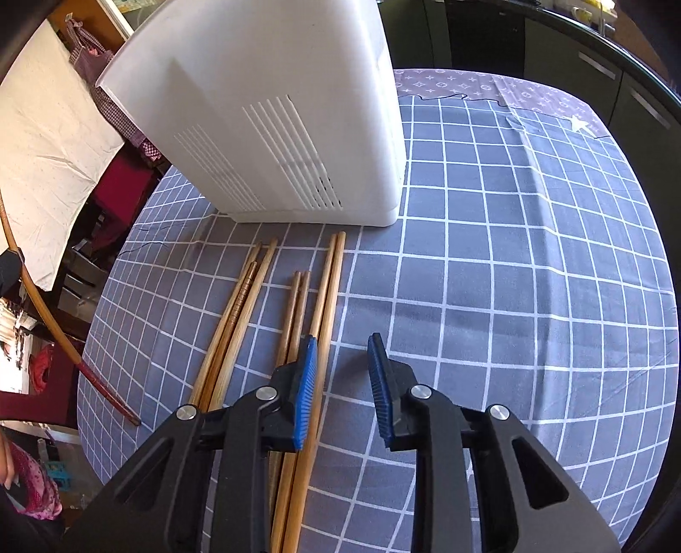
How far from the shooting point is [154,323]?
18.6 centimetres

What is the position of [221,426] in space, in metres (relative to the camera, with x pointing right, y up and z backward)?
(-0.036, -0.045, -0.066)

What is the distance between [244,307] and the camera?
15.8cm

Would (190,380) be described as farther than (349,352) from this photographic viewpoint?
Yes

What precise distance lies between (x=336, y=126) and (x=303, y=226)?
91 mm

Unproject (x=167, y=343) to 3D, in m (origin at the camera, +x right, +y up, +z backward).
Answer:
(-0.135, -0.050, -0.172)

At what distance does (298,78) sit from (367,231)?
0.336ft

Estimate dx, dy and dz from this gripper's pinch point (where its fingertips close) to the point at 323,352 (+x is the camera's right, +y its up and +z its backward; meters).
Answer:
(-0.009, -0.001, -0.004)

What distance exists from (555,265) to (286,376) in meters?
0.154

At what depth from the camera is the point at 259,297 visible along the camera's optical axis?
0.162 meters

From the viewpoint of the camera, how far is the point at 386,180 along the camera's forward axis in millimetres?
118

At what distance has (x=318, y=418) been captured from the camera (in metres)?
0.122

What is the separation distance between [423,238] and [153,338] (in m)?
0.224

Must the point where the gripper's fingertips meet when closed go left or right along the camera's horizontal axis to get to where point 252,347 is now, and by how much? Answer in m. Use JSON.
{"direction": "left", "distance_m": 0.054}

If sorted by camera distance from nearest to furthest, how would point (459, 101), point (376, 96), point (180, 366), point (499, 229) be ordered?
point (376, 96), point (499, 229), point (180, 366), point (459, 101)

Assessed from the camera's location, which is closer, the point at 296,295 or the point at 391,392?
the point at 391,392

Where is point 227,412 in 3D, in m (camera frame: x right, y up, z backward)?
(-0.035, -0.042, -0.070)

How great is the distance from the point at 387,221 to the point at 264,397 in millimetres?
117

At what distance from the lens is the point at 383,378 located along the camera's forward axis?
0.088m

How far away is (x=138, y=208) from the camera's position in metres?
0.998

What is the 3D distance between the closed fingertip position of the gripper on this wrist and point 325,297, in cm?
3.3

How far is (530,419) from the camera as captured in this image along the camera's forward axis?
0.089 meters

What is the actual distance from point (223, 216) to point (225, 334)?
109 mm

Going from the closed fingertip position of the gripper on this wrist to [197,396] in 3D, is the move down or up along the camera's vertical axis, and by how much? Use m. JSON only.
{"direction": "down", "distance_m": 0.038}

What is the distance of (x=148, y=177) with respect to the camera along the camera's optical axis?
107.1 centimetres

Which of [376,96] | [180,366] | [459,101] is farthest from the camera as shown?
[459,101]

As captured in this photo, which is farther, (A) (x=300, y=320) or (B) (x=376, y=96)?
(A) (x=300, y=320)
